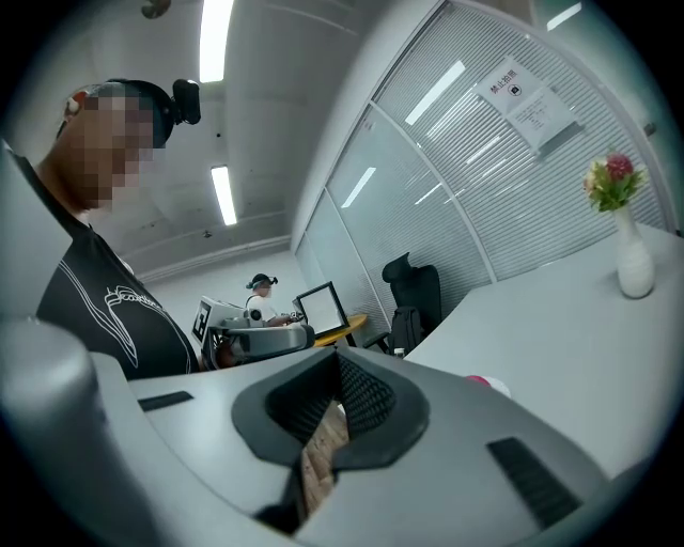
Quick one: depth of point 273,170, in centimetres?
278 centimetres
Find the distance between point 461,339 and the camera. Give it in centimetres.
47 centimetres
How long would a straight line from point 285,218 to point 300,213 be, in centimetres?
113 centimetres
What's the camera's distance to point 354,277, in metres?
2.09 metres
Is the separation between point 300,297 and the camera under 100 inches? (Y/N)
Y
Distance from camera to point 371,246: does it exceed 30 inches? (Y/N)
Y
